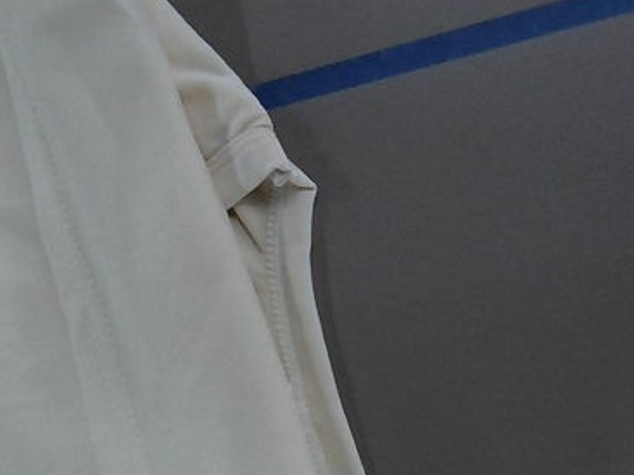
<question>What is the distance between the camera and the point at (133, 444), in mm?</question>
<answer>273</answer>
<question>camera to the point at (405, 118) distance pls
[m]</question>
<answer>0.271</answer>
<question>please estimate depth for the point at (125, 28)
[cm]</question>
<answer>27.0</answer>
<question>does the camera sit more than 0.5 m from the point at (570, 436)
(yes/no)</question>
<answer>no</answer>
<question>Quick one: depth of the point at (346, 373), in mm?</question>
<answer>269</answer>
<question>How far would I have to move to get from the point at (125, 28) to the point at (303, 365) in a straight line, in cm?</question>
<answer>12.7</answer>
